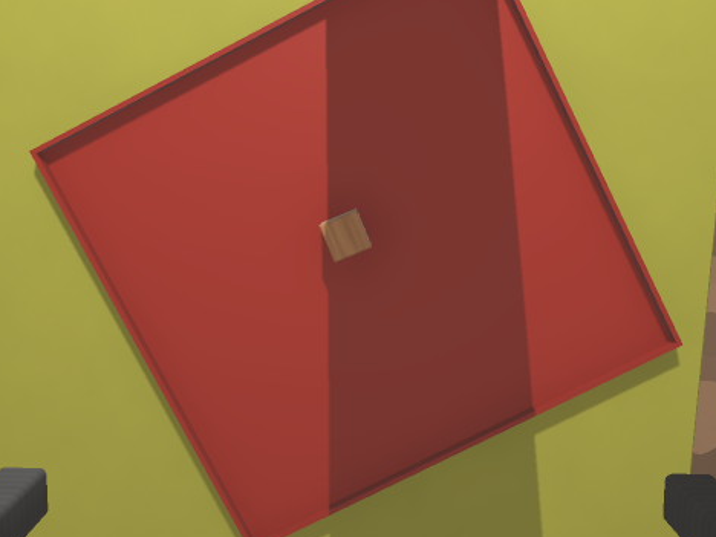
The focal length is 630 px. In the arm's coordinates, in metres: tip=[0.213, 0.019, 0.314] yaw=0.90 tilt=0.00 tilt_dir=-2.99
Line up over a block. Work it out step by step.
Block: at (344, 234)
Where the gripper would land: (357, 254)
Gap right in the image ≈ -0.008 m
Gap up in the image ≈ 0.015 m
Image right, in the arm's axes = (cos(yaw), sin(yaw)) = (cos(0.90), sin(0.90)) = (0.622, 0.783)
Image up, in the arm's axes = (-sin(yaw), cos(yaw)) = (-0.783, 0.622)
Move = gap right × image right + gap up × image up = -0.008 × (0.622, 0.783) + 0.015 × (-0.783, 0.622) = (-0.017, 0.003) m
Target = tip + move = (0.213, 0.019) + (-0.017, 0.003) = (0.196, 0.022) m
Length of the move = √((-0.017)² + 0.003²) = 0.017 m
Already lined up (within 0.02 m)? 0.017 < 0.02, so yes
